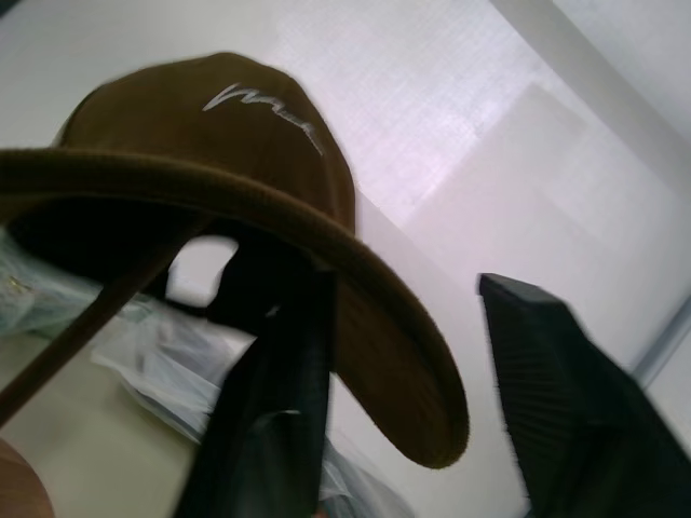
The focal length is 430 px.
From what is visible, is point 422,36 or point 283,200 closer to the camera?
point 283,200

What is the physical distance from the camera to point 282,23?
0.611 m

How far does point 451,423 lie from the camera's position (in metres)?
0.092

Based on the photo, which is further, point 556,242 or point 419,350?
point 556,242

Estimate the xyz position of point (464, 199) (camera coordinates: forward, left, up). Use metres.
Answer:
(0.691, -0.203, 0.097)

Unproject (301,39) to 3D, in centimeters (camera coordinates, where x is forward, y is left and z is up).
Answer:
(61.8, 5.6, 32.1)

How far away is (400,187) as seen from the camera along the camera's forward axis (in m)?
0.663

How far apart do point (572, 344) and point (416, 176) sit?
2.039 ft

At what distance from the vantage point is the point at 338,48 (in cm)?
63.0

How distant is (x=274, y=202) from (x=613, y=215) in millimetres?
861

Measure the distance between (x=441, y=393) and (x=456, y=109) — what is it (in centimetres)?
66.7

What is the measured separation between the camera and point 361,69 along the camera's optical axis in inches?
25.18

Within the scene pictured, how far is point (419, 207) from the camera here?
0.672m

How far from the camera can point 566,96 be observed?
707 mm

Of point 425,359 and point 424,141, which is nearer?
point 425,359

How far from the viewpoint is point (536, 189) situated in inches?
28.28

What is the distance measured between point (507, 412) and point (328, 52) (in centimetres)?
64.3

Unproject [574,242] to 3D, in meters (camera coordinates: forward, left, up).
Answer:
(0.746, -0.415, 0.029)

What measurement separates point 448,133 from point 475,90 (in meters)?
0.083

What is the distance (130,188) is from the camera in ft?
0.220

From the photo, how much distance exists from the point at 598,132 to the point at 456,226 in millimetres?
314
